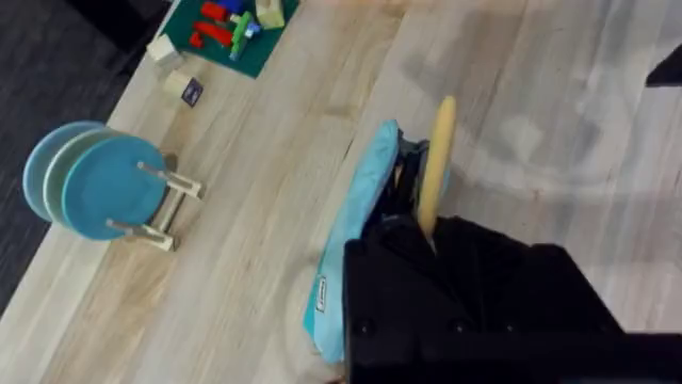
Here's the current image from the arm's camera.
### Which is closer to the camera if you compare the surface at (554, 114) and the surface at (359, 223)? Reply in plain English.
Going with the surface at (359, 223).

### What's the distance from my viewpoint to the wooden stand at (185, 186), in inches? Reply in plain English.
Roughly 18 inches.

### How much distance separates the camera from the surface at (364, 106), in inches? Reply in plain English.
18 inches.

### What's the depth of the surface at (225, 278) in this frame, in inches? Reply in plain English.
Roughly 17 inches from the viewpoint.

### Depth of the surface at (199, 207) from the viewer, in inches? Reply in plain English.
Roughly 18 inches.

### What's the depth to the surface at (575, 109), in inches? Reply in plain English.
17 inches, roughly.

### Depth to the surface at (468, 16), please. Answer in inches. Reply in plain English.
Looks like 19 inches.

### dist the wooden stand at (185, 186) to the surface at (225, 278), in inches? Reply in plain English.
Roughly 5 inches in a straight line.

